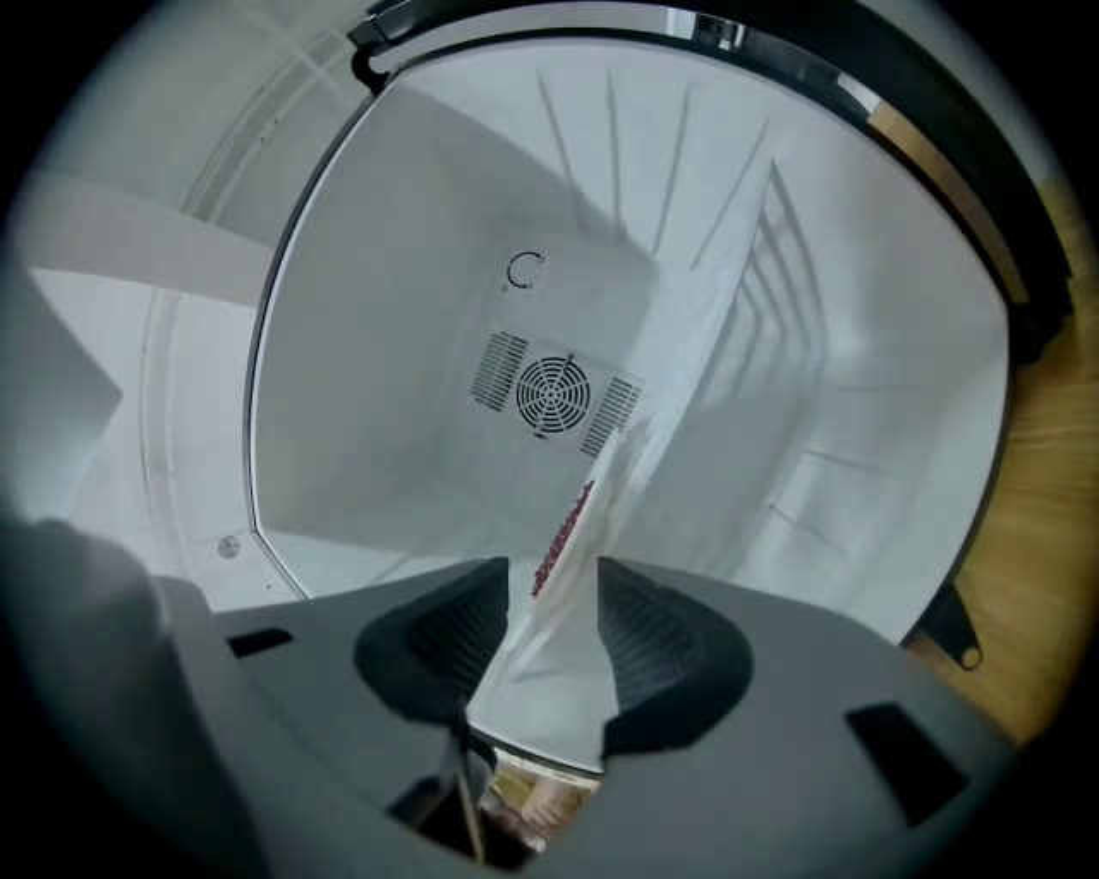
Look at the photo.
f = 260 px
**How wide must the gripper open to fit around the round fan grille located at <552, 392>? (Unit: m)**
0.080

